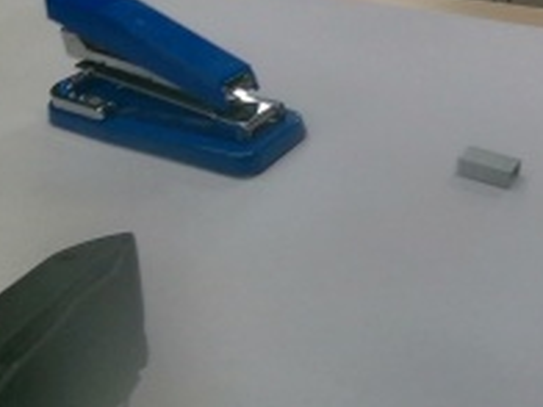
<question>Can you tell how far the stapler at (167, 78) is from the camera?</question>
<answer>11.0 inches.</answer>
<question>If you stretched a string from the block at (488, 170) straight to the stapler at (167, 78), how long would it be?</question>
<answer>5.8 inches.</answer>
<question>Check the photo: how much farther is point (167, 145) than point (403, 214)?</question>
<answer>2.0 inches.</answer>
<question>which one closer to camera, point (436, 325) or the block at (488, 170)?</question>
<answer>Point (436, 325).</answer>
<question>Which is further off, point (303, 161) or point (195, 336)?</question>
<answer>Point (303, 161).</answer>
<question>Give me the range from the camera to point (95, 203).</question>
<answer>10.4 inches.</answer>
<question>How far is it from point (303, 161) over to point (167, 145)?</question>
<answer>2.4 inches.</answer>
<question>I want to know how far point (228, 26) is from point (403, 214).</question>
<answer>9.6 inches.</answer>
